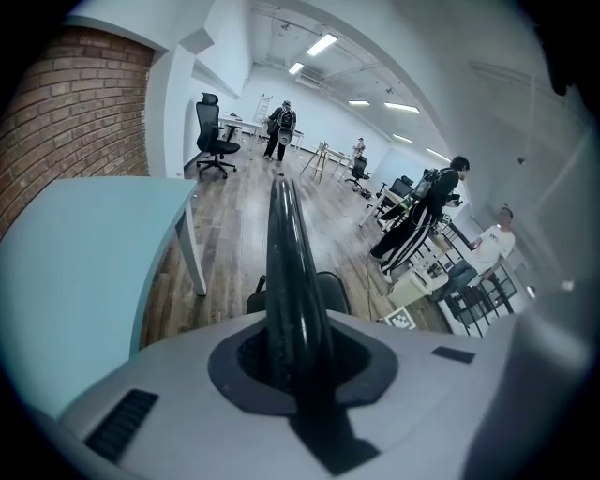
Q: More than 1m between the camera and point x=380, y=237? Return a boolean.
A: true
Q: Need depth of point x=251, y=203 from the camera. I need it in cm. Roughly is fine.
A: 169cm
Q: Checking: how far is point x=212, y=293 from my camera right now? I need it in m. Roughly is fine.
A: 0.83m
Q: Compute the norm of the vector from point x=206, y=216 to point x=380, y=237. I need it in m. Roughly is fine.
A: 2.71m
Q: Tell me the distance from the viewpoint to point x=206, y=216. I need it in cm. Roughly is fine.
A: 128cm
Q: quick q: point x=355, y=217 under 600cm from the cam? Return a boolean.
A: true
